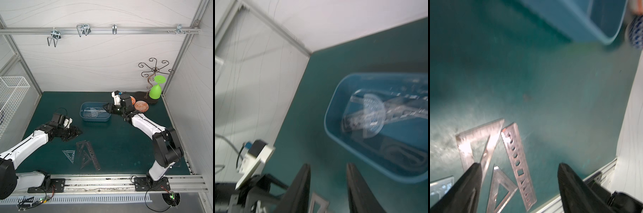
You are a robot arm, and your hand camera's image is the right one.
<question>How much distance separates the camera from the dark stencil strip near x=517, y=162?</question>
<answer>I'd estimate 22.3 cm.</answer>
<question>The dark stencil strip near x=517, y=162 and point x=593, y=83: distance?</question>
<answer>approx 28.3 cm</answer>
<question>How much more remote from the camera is point x=587, y=144 than point x=534, y=101?</question>
<answer>I'd say 20.1 cm.</answer>
<question>How far off is point x=535, y=41 from whoever took this picture?</question>
<answer>About 19.3 cm.</answer>
<question>camera to point x=563, y=31 distance pls</question>
<answer>Depth: 21.2 cm.</answer>
<question>How far apart are point x=587, y=144 and point x=534, y=101 in real space, point to point?</question>
<answer>Estimated: 29.1 cm.</answer>
<question>Depth reading at point x=487, y=187?</question>
<answer>Maybe 18.9 cm.</answer>
